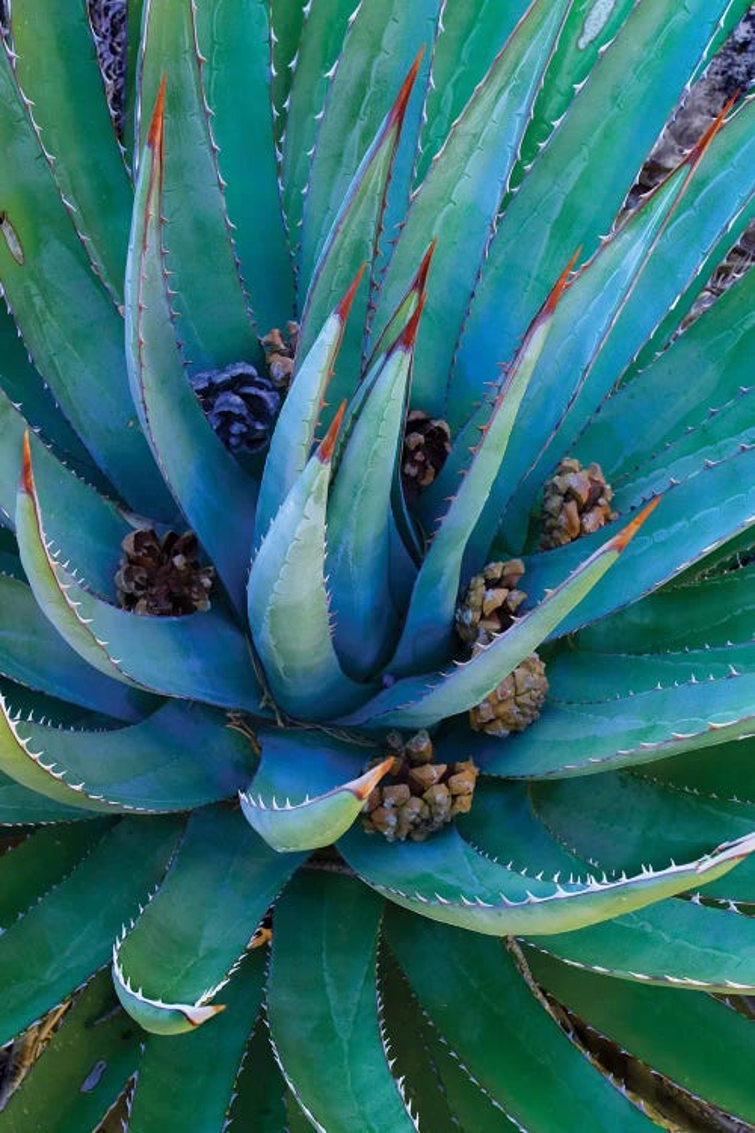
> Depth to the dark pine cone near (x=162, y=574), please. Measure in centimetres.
75.2 cm
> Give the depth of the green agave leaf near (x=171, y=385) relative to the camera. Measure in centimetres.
71.2 cm
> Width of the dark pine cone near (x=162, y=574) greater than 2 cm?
yes
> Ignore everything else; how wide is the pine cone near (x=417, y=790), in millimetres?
45 mm
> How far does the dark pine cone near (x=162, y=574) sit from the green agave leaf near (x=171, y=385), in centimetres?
8.8 cm
